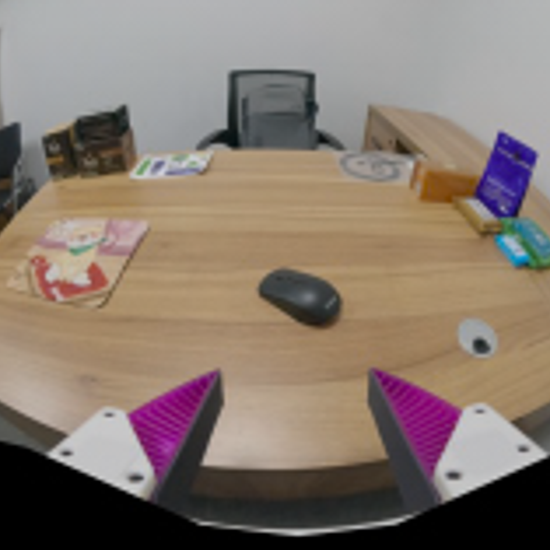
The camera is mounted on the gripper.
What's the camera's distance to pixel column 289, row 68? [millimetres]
Roughly 1485 mm.
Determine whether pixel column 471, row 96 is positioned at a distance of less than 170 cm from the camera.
yes
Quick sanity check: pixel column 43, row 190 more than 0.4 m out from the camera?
yes
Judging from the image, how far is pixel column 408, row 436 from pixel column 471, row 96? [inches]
It comes to 64 in.
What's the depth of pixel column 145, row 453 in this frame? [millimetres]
81 mm from the camera.
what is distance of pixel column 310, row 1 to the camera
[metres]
I'd estimate 1.18 m.
